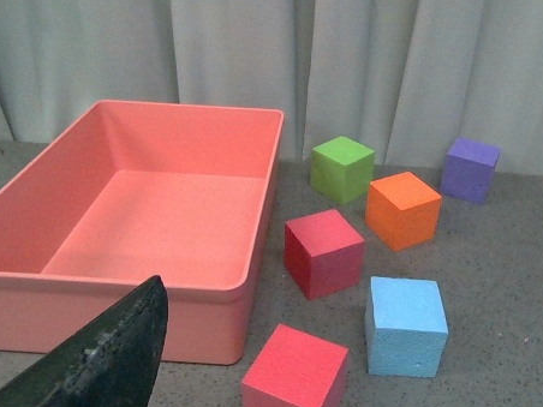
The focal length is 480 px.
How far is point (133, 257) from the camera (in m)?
0.522
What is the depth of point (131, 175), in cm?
66.1
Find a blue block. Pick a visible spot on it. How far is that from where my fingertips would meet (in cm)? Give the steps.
Where the fingertips would meet: pixel (362, 308), depth ≈ 10.2 cm
Blue block: pixel (407, 327), depth ≈ 38.2 cm
Ahead = object depth − fingertip depth = 38.2 − 10.2 = 28.0 cm
Right of the fingertips ≈ 6.1 cm
Down from the fingertips ≈ 7.4 cm
Straight-line distance = √(ahead² + right² + down²) = √(28.0² + 6.1² + 7.4²) = 29.6 cm
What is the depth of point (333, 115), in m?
0.693
